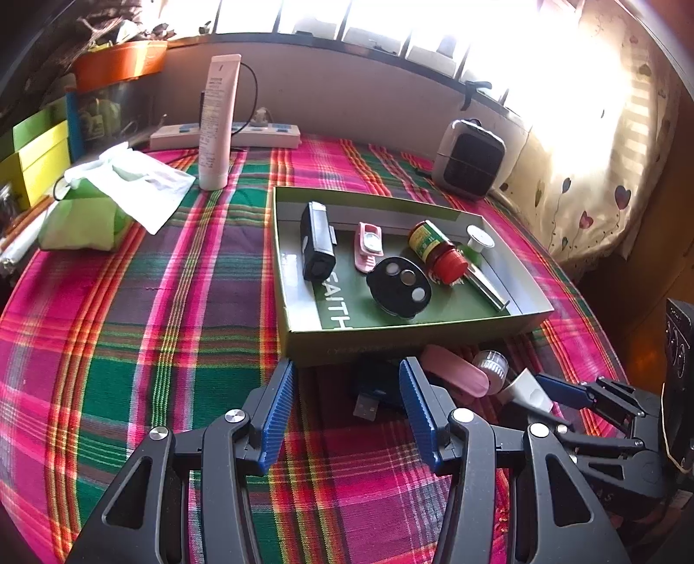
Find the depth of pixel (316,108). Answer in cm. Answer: The camera is 46.5 cm from pixel (316,108).
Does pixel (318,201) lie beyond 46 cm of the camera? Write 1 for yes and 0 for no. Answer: 0
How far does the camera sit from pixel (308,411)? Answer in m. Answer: Roughly 0.129 m.
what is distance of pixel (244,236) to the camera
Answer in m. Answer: It's 0.207 m away.
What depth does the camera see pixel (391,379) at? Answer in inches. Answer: Maybe 5.5 in.
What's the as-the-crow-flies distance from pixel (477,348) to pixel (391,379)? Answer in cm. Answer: Close to 9.2 cm.
